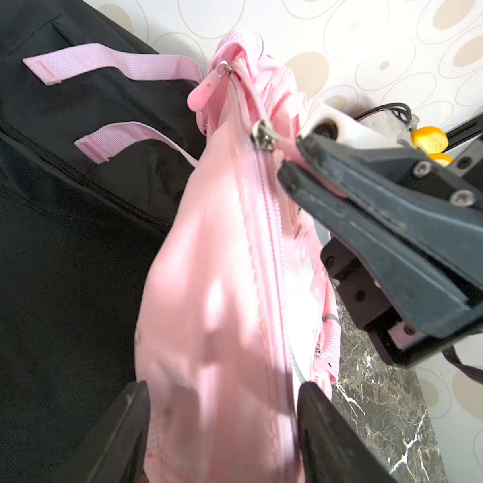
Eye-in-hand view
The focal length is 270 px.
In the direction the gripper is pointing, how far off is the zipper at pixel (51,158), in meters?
Roughly 0.157 m
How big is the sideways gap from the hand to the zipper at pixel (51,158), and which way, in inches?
Left by 5.3 in
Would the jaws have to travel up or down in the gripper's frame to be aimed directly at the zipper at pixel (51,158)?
Up
